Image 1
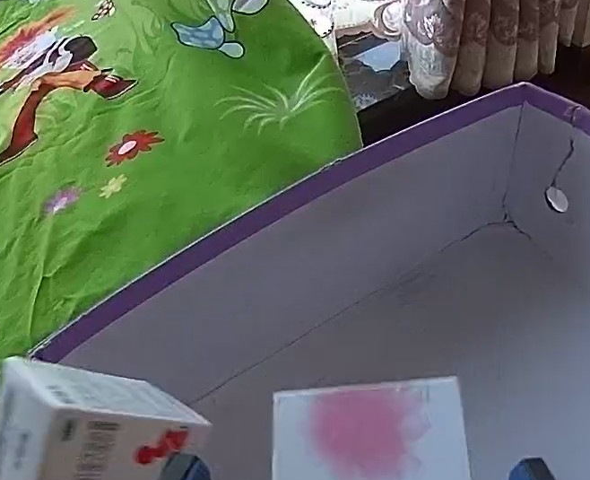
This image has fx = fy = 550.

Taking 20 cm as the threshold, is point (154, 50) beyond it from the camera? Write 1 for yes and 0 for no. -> 1
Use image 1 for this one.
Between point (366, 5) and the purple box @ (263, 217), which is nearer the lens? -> the purple box @ (263, 217)
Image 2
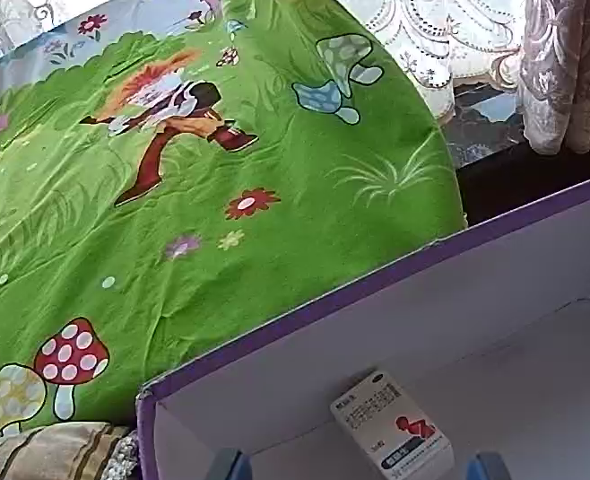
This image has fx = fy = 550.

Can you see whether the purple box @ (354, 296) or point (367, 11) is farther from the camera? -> point (367, 11)
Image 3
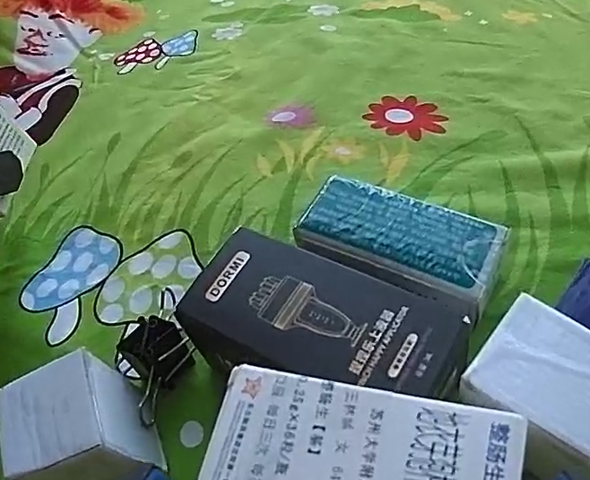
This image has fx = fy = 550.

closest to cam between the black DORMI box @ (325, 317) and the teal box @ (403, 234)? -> the black DORMI box
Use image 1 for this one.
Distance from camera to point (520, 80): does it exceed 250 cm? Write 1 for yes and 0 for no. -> 0
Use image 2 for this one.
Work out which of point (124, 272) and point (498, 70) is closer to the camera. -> point (124, 272)
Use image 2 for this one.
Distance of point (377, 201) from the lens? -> 32.2 cm
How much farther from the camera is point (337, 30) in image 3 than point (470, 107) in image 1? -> 4.8 cm
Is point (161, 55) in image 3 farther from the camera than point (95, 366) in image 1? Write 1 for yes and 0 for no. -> 1
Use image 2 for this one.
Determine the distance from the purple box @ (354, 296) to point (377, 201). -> 6.7 cm
